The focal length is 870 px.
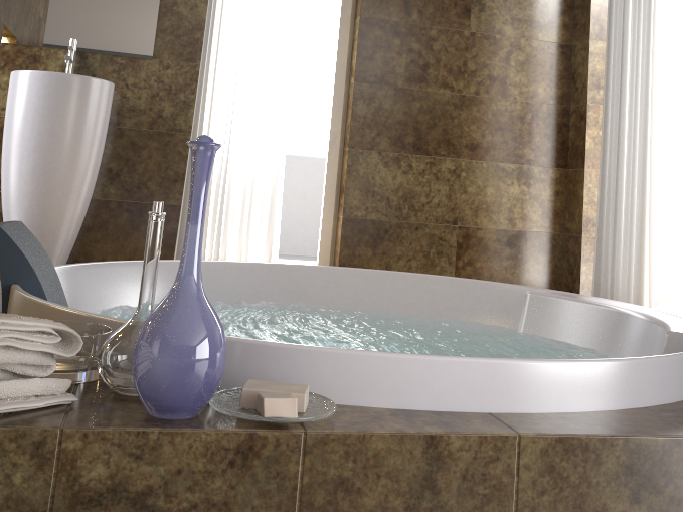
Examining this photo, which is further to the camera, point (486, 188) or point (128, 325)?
point (486, 188)

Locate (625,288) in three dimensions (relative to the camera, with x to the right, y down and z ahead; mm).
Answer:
(1329, 148, 4161)

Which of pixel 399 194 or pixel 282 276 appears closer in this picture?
pixel 282 276

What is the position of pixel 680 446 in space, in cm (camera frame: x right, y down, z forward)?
(55, 30, 148)

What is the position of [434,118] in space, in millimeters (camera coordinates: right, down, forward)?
(501, -735, 4678)

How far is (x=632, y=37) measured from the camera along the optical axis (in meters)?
4.11

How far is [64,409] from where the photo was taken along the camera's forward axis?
1367mm

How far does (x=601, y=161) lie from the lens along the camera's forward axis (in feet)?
14.4

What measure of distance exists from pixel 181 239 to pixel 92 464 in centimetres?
316

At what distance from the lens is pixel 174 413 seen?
53.0 inches

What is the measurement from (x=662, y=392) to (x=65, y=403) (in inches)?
41.7

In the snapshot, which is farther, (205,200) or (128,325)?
(128,325)

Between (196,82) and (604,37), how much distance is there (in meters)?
2.24

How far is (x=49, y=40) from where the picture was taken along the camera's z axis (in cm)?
422

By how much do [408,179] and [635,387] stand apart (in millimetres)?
3085

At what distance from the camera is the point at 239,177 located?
14.7 feet

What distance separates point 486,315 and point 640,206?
137 cm

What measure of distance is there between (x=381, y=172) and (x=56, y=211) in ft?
5.36

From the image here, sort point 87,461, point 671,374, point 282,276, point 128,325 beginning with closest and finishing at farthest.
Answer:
point 87,461 → point 128,325 → point 671,374 → point 282,276

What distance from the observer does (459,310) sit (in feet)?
10.2

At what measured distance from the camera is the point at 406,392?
1.52m

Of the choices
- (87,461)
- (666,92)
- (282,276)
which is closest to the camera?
(87,461)

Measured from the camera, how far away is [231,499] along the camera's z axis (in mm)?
1336
